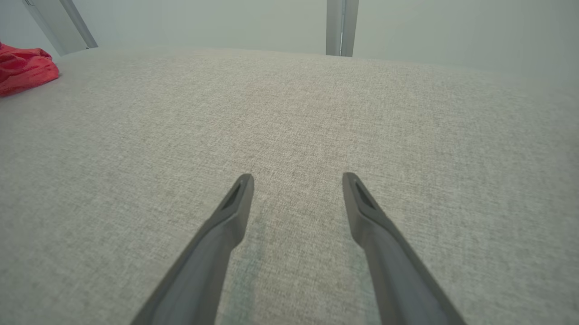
Please compare the spot at 184,63 and the spot at 358,106 and say which is nearer to the camera. Use a full sentence.
When the spot at 184,63 and the spot at 358,106 are compared by distance to the camera, the closer is the spot at 358,106.

What is the direct line distance between the spot at 358,106 and the spot at 65,243? Use a full sentence.
The Euclidean distance from the spot at 358,106 to the spot at 65,243 measures 8.3 inches.

Does the spot at 533,210 fall at a range of less than 2 inches from the camera? Yes or no?
No

For this image, determine the depth of the spot at 184,202. Use a full sentence.
From the viewpoint of this photo, the spot at 184,202 is 5.1 inches away.

What depth does the camera see the spot at 341,274 at? Use a full sentence.
Relative to the camera, the spot at 341,274 sits at a depth of 3.9 inches.

Camera-to-spot at 106,156 range? Use a full sentence.
The camera is separated from the spot at 106,156 by 6.3 inches.

what depth is the spot at 65,243 at
Use a full sentence.
The z-distance from the camera to the spot at 65,243 is 4.6 inches.

